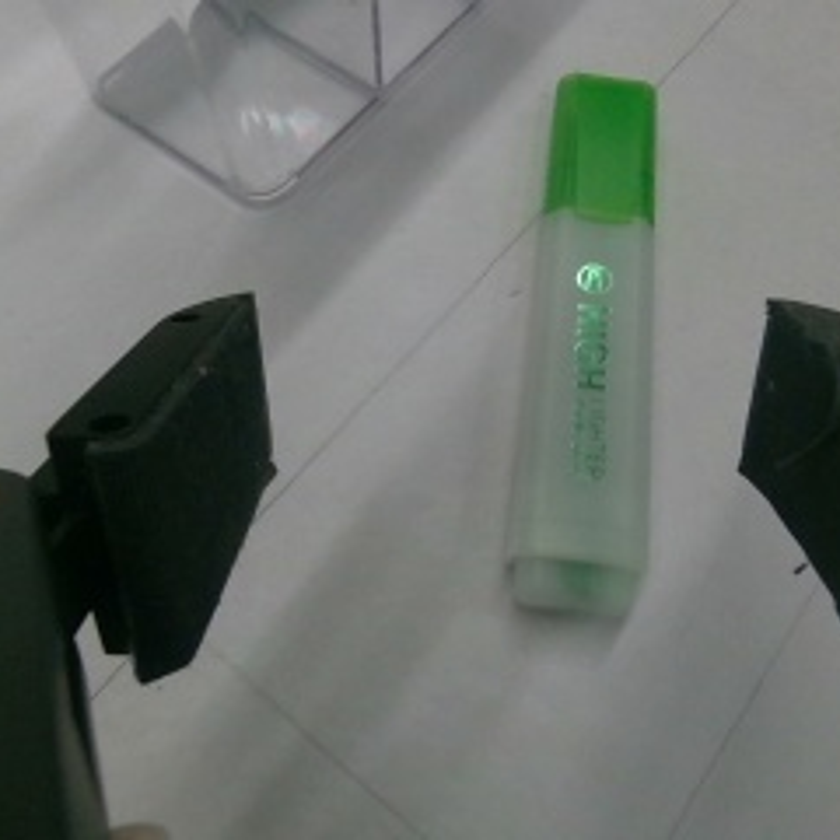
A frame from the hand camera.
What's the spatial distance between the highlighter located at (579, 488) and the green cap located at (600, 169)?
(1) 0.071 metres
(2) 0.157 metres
1
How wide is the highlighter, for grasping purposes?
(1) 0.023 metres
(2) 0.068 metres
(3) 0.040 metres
1
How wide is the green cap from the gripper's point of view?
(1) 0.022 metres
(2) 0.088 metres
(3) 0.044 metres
1
